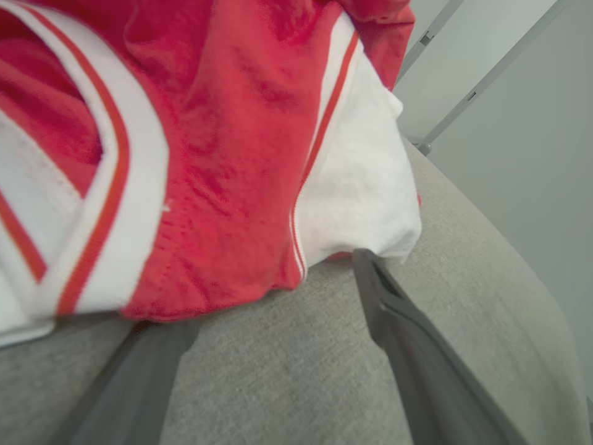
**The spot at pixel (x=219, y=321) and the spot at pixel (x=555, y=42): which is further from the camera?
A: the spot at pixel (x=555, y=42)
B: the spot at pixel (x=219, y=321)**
A

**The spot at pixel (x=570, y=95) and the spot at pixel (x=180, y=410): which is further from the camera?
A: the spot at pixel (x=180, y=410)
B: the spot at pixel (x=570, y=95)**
B

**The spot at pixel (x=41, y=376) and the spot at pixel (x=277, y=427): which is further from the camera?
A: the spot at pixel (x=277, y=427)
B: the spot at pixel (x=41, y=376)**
A

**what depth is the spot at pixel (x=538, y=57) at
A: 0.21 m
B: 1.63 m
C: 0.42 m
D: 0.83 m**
D

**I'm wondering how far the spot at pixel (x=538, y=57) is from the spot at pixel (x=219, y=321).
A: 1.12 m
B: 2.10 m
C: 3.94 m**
A

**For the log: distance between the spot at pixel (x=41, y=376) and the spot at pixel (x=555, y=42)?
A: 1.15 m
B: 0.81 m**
A

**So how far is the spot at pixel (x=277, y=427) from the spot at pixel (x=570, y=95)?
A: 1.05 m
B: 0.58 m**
A

